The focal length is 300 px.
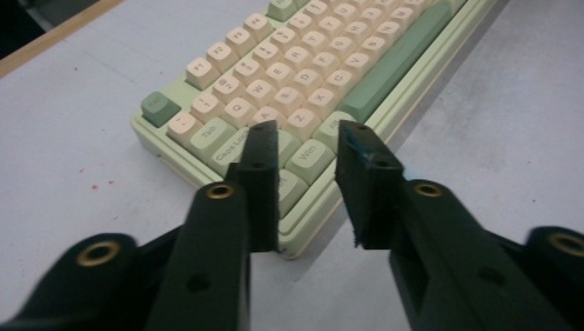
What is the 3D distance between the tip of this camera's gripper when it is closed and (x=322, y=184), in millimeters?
49

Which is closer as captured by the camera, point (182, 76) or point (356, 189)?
point (356, 189)

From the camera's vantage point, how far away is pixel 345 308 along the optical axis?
0.14 metres

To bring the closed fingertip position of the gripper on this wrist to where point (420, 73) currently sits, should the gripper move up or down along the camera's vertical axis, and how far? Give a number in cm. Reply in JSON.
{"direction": "up", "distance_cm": 5.3}

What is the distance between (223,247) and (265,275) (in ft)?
0.33

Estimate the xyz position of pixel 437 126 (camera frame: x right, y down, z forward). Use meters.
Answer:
(0.091, -0.025, 0.186)

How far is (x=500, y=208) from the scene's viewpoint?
15.2 centimetres

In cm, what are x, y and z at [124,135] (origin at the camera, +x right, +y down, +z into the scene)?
(-13.1, -2.4, 23.3)

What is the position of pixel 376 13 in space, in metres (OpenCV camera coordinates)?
(0.060, -0.109, 0.212)

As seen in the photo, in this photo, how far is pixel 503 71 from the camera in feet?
0.66

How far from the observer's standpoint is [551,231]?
0.215 feet

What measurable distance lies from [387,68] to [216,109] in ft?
0.35

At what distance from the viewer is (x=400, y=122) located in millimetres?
184

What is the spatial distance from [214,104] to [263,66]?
1.74 inches

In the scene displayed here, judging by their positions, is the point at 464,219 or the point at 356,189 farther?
the point at 356,189

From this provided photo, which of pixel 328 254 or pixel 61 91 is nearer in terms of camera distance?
pixel 328 254

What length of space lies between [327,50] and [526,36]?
14.8 cm

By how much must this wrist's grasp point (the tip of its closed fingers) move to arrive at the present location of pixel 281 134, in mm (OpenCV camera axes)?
(-11, -13, 58)

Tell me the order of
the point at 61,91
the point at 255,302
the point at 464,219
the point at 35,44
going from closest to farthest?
the point at 464,219
the point at 255,302
the point at 61,91
the point at 35,44

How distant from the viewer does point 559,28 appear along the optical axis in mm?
214

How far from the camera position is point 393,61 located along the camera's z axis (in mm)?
185

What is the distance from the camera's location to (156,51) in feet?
0.96

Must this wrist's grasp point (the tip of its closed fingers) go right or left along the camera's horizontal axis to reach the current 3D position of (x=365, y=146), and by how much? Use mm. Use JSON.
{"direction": "right", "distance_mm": 18}

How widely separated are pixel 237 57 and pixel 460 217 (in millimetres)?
184

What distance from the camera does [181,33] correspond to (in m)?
0.30

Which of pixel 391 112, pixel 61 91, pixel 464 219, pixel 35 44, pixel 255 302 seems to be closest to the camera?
pixel 464 219

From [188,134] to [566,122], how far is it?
0.724 feet
